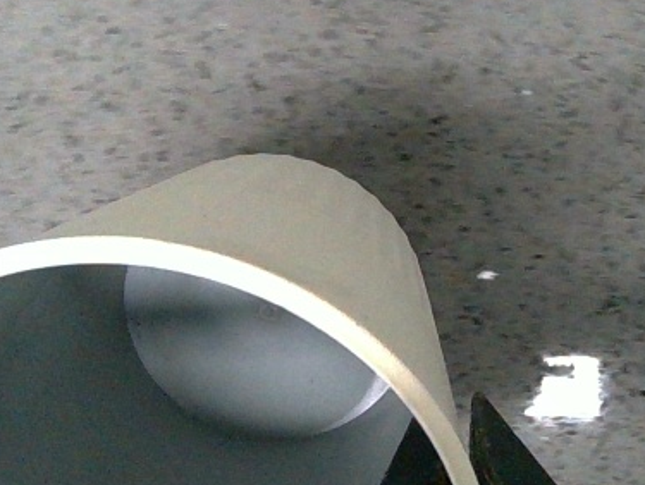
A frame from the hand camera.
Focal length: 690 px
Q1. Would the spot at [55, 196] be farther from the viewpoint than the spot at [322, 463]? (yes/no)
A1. yes

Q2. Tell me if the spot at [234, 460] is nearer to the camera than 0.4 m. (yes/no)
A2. yes

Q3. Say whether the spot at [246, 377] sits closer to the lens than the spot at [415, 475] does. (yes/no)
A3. no

